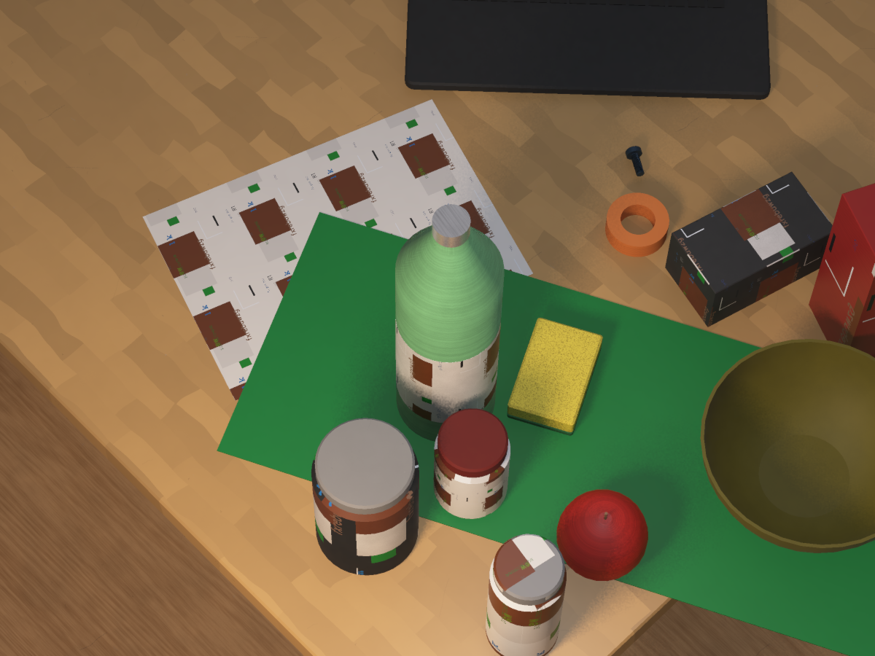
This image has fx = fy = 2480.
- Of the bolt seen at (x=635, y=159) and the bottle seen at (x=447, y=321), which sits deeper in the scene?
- I'd go with the bolt.
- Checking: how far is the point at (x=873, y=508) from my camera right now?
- I'd estimate 2.13 m.
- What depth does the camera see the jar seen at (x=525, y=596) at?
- The depth is 1.96 m.
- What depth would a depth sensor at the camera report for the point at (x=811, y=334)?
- Approximately 2.23 m.
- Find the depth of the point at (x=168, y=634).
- Close to 2.84 m.
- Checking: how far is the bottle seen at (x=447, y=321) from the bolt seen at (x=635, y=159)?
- They're about 0.40 m apart.
